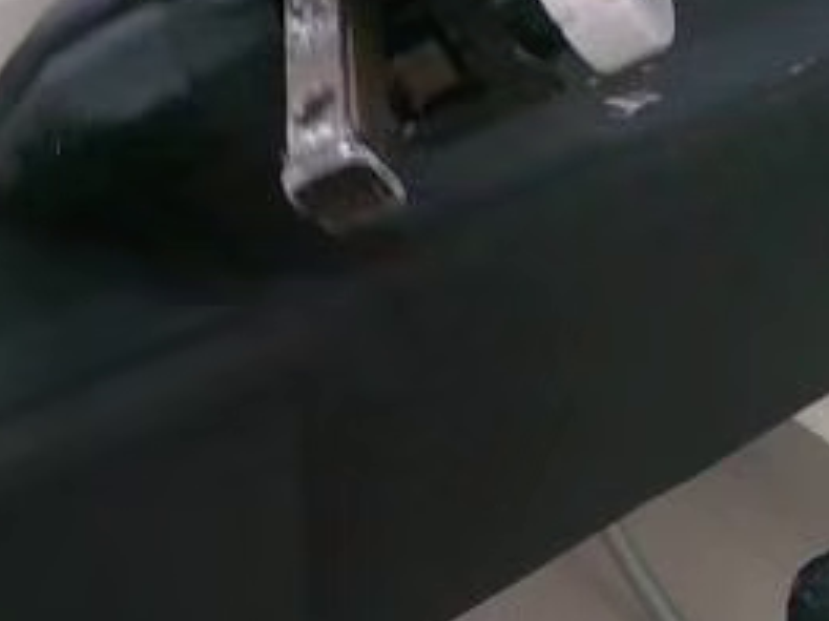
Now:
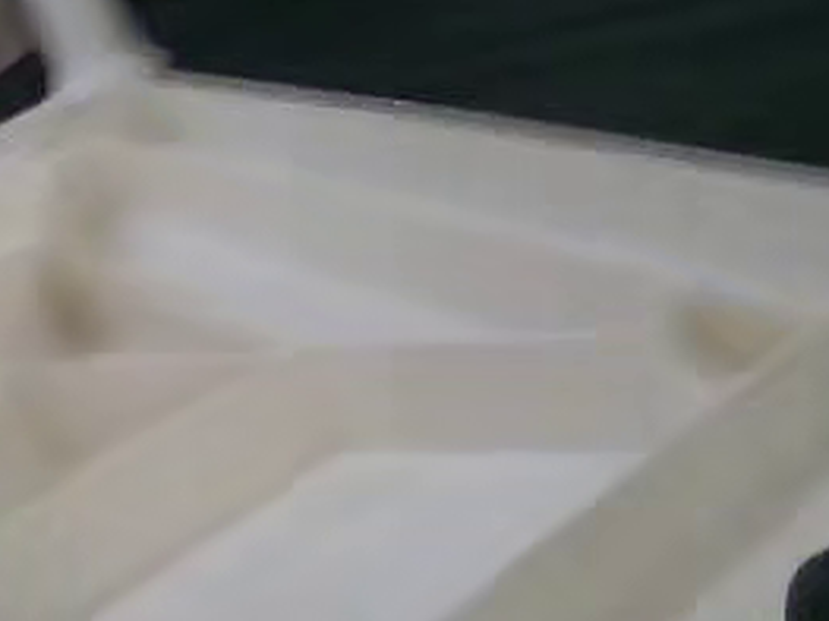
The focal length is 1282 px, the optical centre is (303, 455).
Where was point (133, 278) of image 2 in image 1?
out of view
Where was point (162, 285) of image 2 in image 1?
out of view
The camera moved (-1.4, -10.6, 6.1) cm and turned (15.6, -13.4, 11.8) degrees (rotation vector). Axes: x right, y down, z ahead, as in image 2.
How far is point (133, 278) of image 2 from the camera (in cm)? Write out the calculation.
In image 1: out of view, so can't triangulate
Estimated depth ~ 45.3 cm
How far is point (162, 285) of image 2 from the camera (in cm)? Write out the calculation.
In image 1: out of view, so can't triangulate
Estimated depth ~ 44.6 cm
